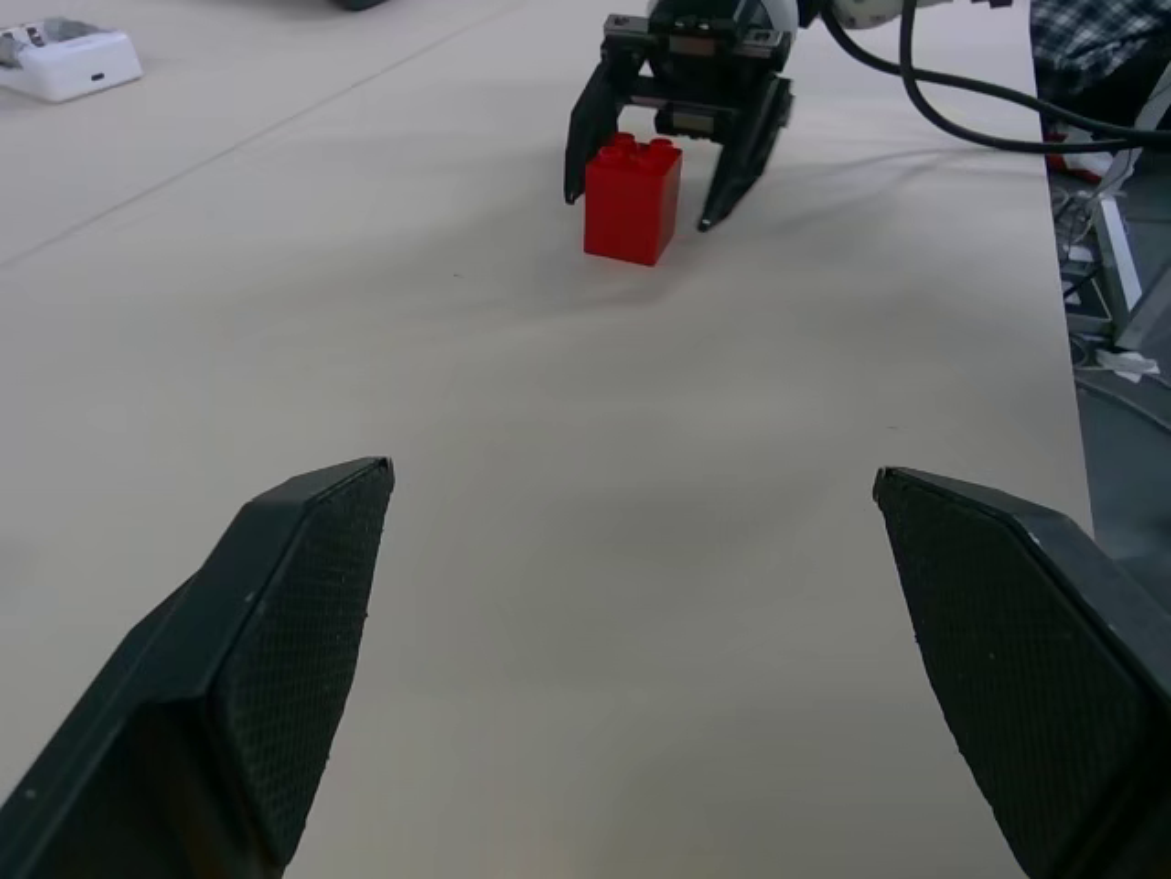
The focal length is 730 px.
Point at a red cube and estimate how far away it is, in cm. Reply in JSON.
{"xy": [632, 178], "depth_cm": 27.6}
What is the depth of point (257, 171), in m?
0.365
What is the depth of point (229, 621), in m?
0.061
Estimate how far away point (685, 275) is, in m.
0.284
